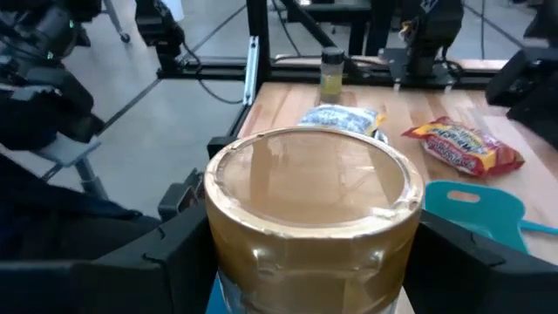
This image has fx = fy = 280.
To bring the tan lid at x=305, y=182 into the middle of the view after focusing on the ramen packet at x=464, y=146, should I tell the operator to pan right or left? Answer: Left.
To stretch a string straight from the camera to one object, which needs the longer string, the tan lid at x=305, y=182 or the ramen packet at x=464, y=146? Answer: The ramen packet.
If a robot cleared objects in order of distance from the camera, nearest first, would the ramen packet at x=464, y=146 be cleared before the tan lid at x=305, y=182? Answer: No.
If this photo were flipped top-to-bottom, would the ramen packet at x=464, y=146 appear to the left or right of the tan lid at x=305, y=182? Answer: Right.
